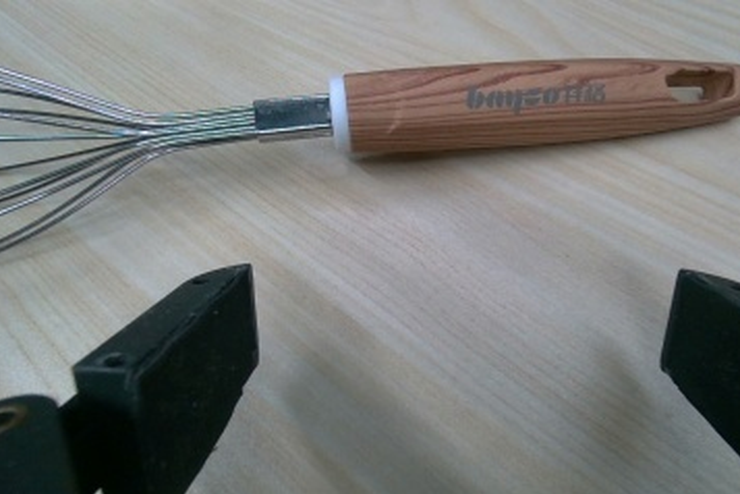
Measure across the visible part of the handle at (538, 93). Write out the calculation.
Real size ≈ 2.1 cm
Endpoints: (537, 63), (541, 141)
Size in pixels = √((541 - 537)² + (141 - 63)²) = 78 px
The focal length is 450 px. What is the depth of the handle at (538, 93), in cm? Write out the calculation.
Depth = focal length · real size / size in pixels = 450 · 2.1 / 78 = 12.1 cm
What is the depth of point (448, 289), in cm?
11.6
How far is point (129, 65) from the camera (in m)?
0.157
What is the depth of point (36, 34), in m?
0.165
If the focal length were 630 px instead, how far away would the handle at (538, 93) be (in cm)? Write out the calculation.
Depth = focal length · real size / size in pixels = 630 · 2.1 / 78 = 17.0 cm
